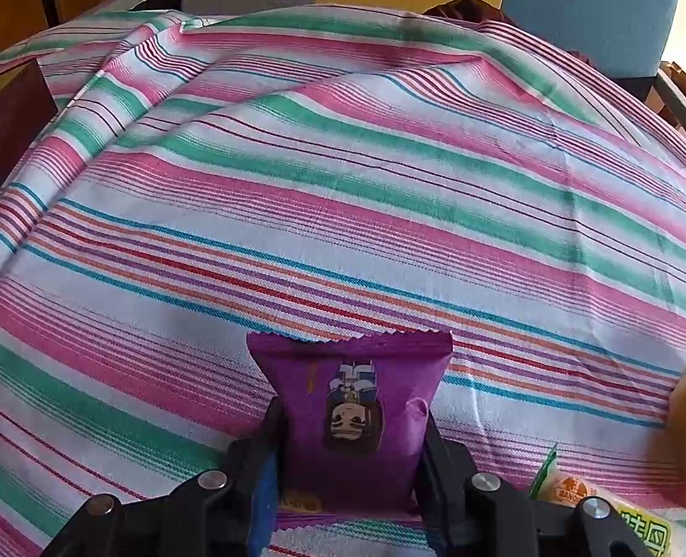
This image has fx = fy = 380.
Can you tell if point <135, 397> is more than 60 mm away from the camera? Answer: Yes.
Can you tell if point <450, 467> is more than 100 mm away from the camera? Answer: No.
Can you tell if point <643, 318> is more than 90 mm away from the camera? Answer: Yes.
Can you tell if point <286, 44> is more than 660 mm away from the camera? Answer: No.
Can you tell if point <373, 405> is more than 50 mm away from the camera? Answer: Yes.
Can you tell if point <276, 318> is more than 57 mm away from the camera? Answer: Yes.
